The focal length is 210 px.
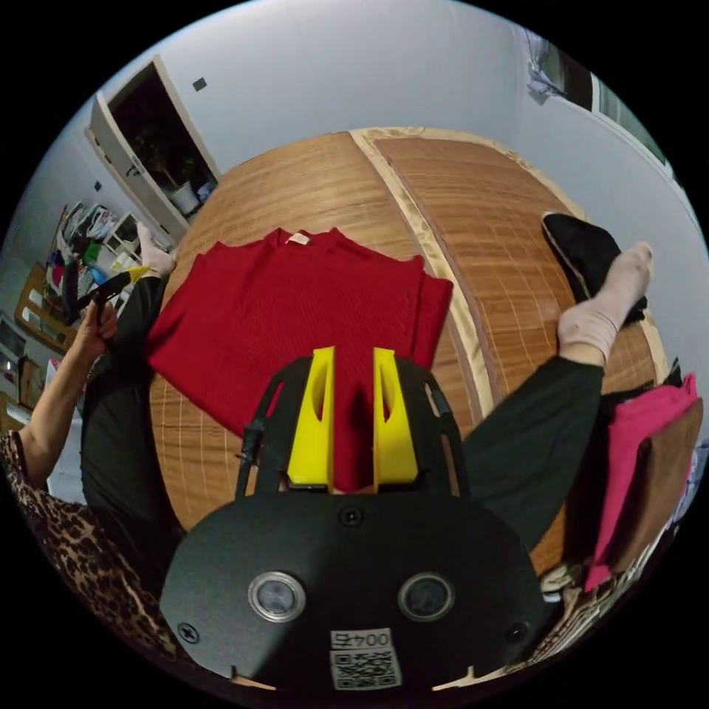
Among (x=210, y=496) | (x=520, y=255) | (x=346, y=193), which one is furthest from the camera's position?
(x=346, y=193)

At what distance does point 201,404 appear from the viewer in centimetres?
28.4

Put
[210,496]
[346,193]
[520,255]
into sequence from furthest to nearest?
[346,193] > [520,255] > [210,496]

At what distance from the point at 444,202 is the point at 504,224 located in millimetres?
156

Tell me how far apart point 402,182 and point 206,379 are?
2.224 ft

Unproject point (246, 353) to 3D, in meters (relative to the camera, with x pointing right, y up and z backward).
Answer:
(-0.176, 0.009, -0.301)

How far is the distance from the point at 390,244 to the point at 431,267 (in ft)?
0.317

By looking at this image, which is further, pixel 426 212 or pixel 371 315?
pixel 426 212

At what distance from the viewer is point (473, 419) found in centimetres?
24.8

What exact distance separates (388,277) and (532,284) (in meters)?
0.294

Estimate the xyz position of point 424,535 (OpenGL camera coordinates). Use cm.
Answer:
(1.8, -4.5, -4.0)

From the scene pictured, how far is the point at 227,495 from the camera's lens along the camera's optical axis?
9.98 inches

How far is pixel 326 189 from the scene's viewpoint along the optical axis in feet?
1.574

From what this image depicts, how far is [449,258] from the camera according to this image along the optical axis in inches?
13.12

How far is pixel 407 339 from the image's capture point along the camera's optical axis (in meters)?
0.274

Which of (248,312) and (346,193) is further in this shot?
(346,193)

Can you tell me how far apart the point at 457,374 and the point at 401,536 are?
0.872ft

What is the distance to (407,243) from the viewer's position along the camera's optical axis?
36.1 cm

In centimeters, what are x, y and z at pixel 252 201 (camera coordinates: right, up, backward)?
(-35.7, 54.0, -53.4)

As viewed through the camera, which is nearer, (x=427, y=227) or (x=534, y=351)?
(x=534, y=351)

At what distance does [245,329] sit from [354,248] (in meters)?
0.246

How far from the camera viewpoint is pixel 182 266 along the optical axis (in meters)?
0.482

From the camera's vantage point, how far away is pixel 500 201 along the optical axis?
39.1 cm
